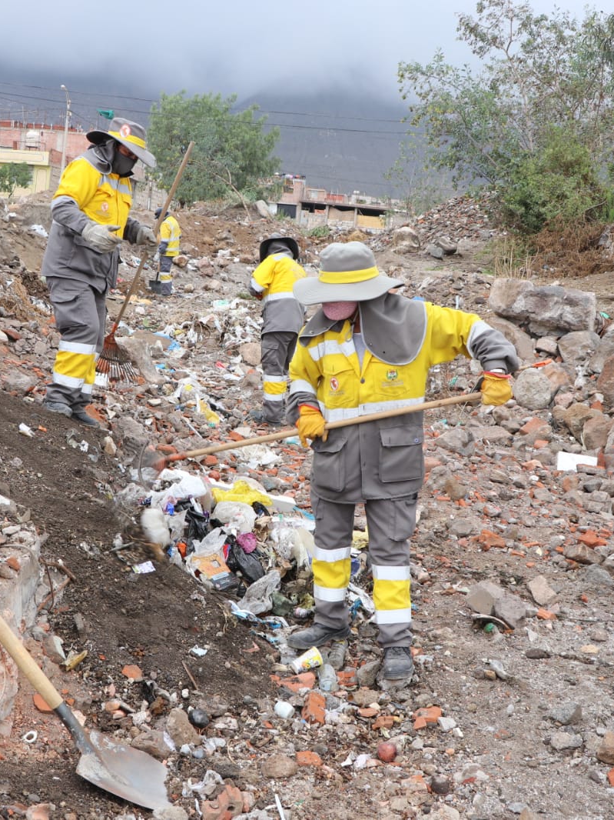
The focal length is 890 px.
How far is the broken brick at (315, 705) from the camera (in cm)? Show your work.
Edges: (314, 691), (314, 723)
Physical span ≈ 12.2 cm
Span in pixels = 723 - 691 = 32 px
Distance from the camera = focal length · physical span / span in pixels = 890 · 12.2 / 32 = 339.3 cm
